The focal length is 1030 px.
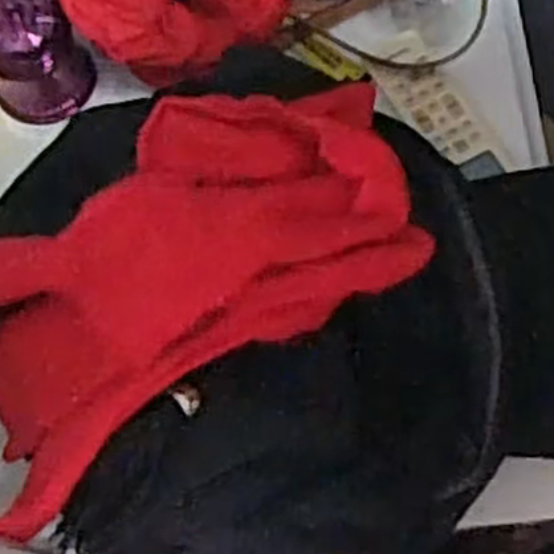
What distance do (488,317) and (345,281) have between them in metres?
0.143

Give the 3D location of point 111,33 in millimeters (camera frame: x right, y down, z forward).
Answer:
(-100, -148, 623)

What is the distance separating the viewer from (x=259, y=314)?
0.475 metres

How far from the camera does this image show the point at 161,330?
0.457 m

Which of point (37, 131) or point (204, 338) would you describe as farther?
point (37, 131)

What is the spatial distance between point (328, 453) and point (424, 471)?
0.188 ft

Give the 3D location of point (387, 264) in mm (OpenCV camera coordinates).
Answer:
(54, -6, 503)

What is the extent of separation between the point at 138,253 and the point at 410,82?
0.284 meters

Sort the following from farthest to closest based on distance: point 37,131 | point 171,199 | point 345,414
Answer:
point 37,131, point 345,414, point 171,199

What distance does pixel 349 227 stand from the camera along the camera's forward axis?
1.587 ft

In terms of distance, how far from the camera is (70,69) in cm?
66.8

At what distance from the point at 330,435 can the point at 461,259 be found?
158 mm

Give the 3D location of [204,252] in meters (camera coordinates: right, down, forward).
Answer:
(-0.032, -0.011, 0.458)

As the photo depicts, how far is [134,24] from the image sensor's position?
0.622 meters

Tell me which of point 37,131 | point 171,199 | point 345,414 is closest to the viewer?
point 171,199

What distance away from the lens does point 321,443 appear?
1.636ft

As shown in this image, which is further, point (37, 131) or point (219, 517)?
point (37, 131)

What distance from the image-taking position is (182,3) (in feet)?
2.062

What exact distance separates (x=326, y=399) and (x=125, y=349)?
0.360 feet

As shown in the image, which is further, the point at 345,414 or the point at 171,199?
the point at 345,414

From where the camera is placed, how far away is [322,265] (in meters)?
0.481

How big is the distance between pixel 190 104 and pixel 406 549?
9.58 inches

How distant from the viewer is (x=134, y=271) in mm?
454
